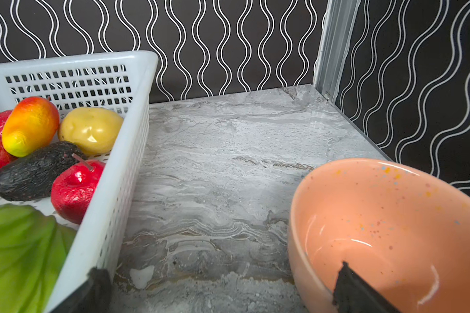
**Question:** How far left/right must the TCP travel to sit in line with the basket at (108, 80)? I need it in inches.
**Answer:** Left: 6.3 inches

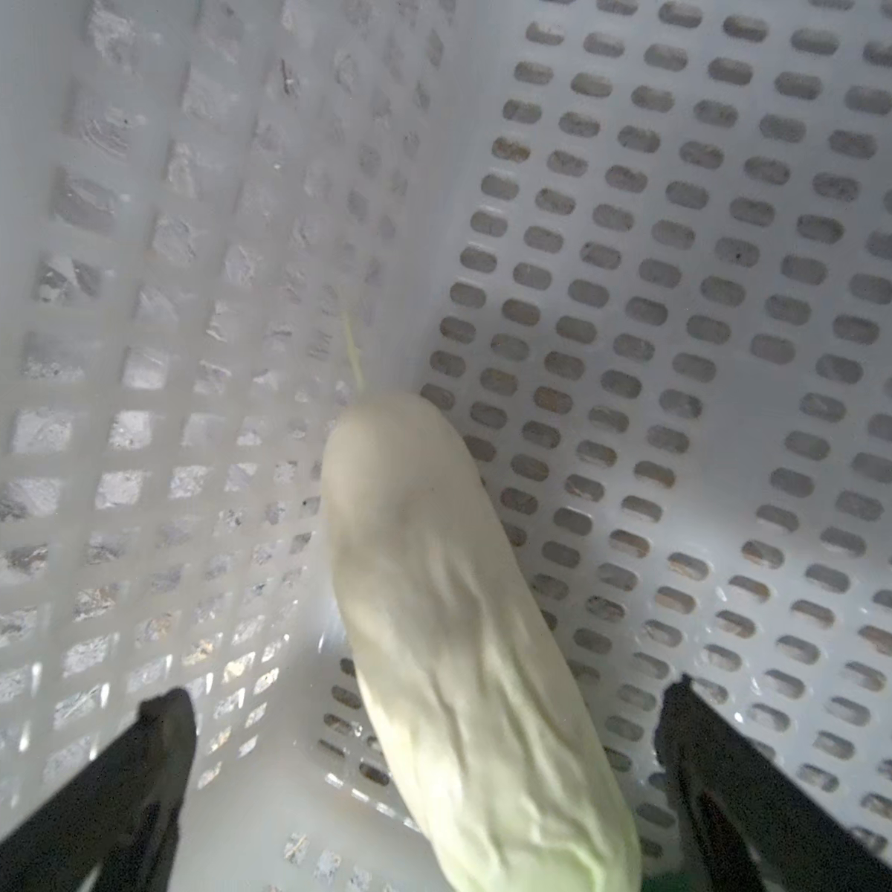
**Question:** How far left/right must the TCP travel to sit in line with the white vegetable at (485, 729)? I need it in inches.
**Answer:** Right: 0.5 inches

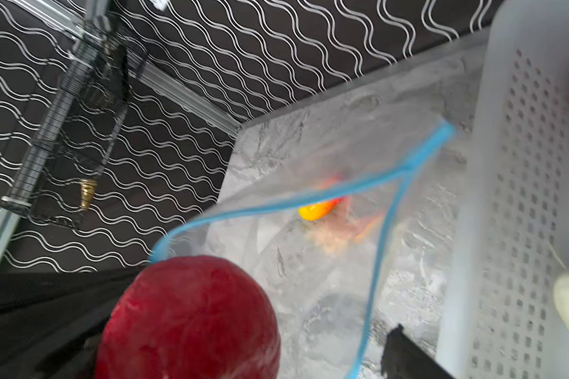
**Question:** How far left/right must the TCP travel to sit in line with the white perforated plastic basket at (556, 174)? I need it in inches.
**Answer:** Right: 9.4 inches

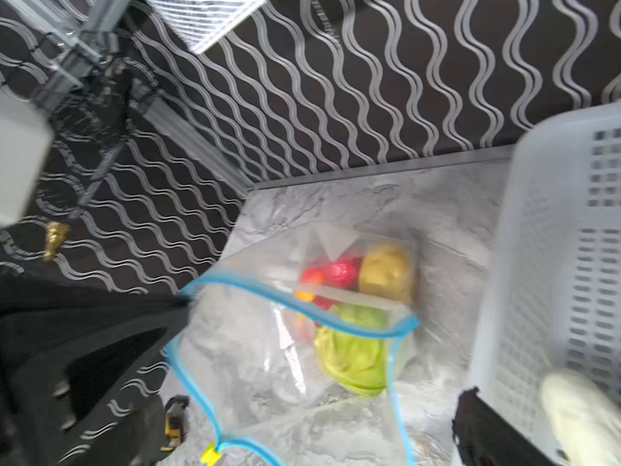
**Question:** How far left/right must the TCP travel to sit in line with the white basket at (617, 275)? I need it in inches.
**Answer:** Right: 10.8 inches

